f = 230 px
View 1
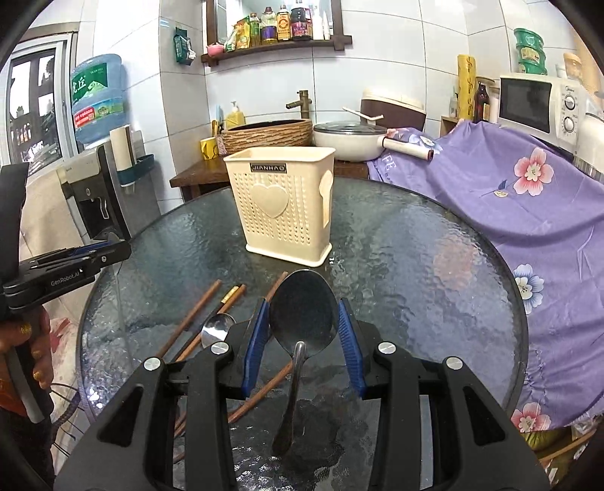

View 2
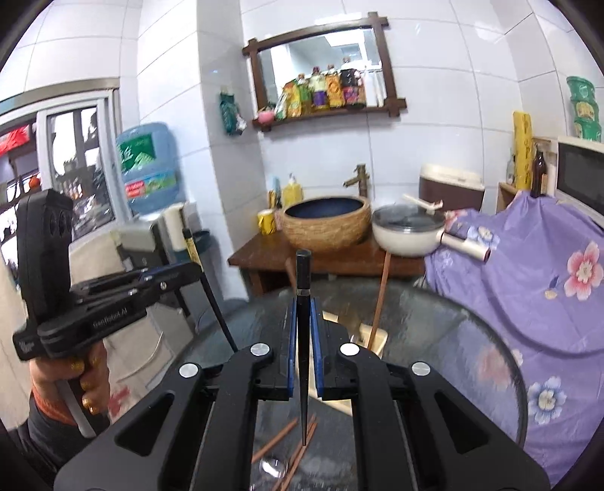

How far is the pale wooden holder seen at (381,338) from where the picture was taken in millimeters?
287 mm
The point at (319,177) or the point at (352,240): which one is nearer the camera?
The point at (352,240)
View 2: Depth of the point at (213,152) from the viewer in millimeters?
878 mm
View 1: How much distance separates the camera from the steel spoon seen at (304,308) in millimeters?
112 mm
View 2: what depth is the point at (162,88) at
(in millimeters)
789 mm
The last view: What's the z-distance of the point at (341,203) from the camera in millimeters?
1082 mm
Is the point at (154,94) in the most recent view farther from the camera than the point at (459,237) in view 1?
Yep
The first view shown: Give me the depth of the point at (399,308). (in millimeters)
259 mm
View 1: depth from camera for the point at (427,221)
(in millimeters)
428 mm
